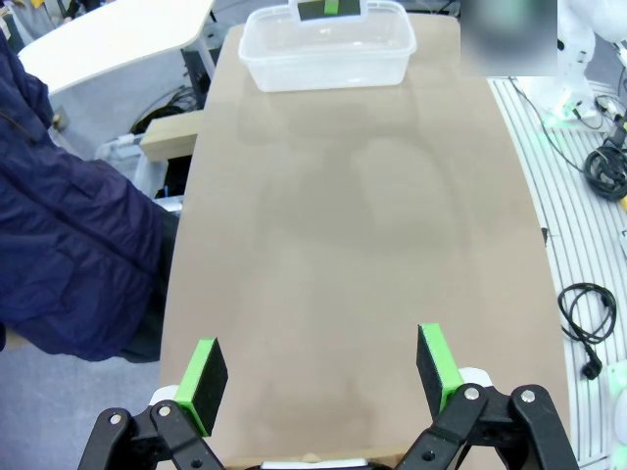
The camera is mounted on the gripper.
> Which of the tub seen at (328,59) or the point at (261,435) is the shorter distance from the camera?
The point at (261,435).
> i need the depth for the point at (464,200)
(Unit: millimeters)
Roughly 535 millimeters.
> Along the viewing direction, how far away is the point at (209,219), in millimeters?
Roughly 561 millimeters.
